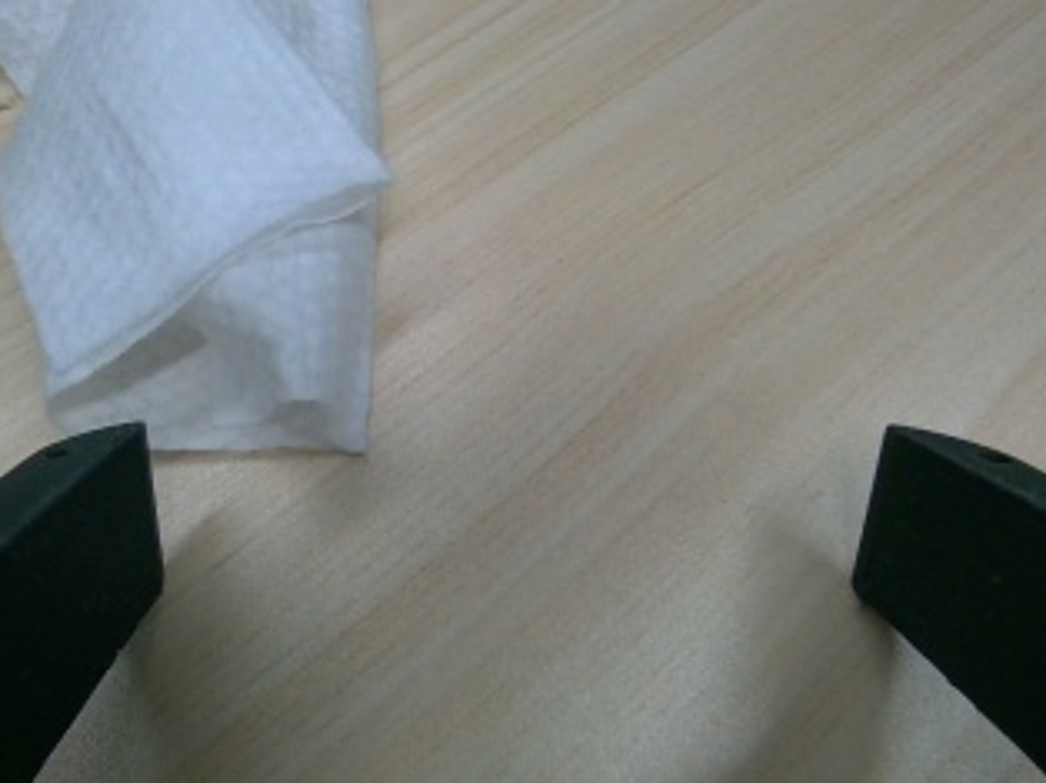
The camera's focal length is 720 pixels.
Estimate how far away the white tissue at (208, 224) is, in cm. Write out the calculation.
Real size ≈ 5.2 cm
Opposite edges: (4, 224), (371, 224)
Size in pixels = 371 - 4 = 367 px
Depth = focal length · real size / size in pixels = 720 · 5.2 / 367 = 10.2 cm
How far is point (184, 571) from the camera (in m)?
0.095
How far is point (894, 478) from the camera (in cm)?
7.9
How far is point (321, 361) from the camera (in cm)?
9.2
